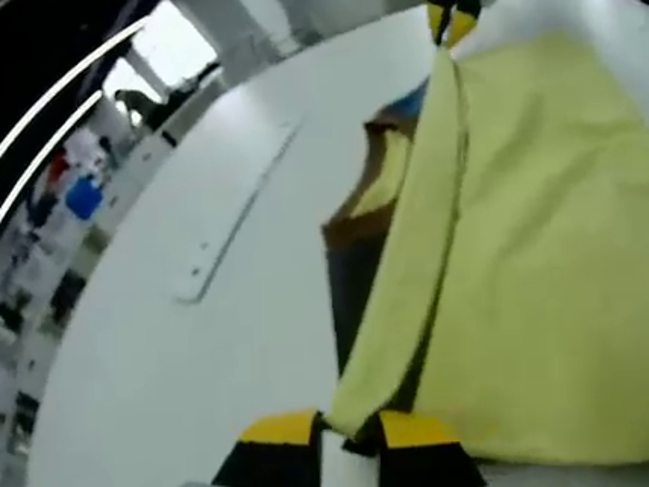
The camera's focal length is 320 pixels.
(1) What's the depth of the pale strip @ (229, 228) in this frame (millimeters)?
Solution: Its depth is about 327 millimeters.
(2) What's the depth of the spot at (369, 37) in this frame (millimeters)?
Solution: Its depth is about 561 millimeters.
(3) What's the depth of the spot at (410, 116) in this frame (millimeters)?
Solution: Its depth is about 259 millimeters.
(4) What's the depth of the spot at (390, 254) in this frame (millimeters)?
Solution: Its depth is about 166 millimeters.
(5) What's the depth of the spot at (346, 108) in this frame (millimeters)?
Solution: Its depth is about 362 millimeters.
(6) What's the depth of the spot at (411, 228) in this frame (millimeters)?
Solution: Its depth is about 170 millimeters.
